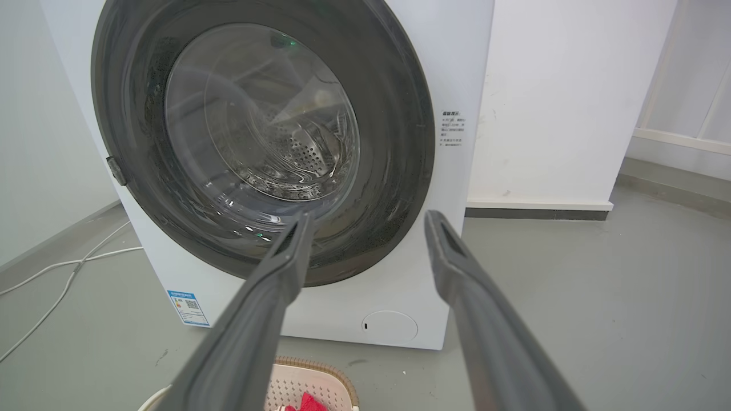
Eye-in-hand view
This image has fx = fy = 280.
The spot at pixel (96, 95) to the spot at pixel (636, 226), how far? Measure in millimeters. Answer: 1453
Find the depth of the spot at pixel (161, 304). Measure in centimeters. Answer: 78.2
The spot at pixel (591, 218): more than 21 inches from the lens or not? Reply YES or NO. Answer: YES.
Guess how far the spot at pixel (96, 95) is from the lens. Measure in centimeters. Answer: 39.3
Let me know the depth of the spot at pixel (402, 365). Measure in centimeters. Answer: 59.0
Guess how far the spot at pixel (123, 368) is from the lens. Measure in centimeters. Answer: 61.6
